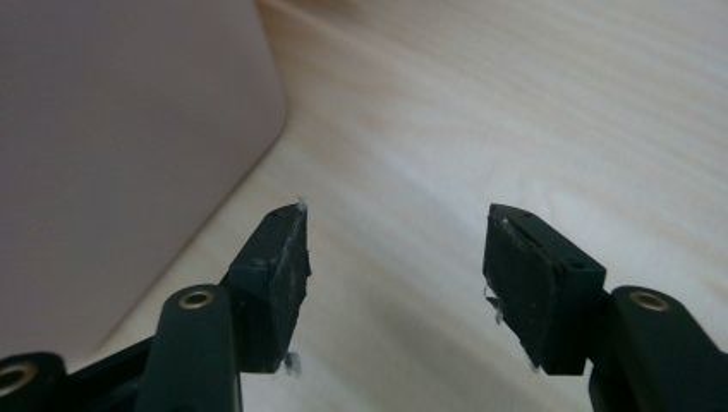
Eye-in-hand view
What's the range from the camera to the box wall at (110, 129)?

Looks like 0.099 m.

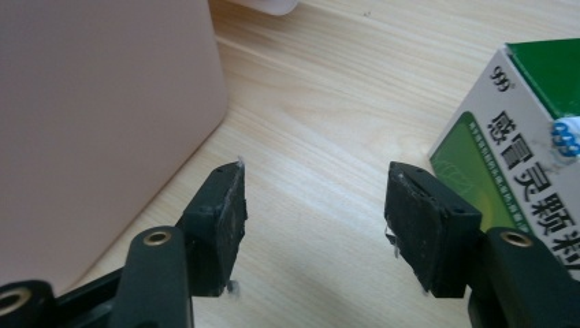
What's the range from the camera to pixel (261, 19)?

Looks like 0.249 m.

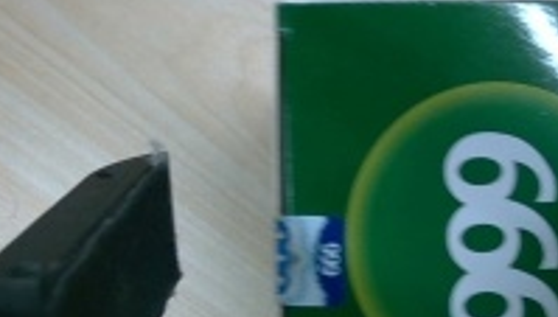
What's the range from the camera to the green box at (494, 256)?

Looks like 0.101 m.

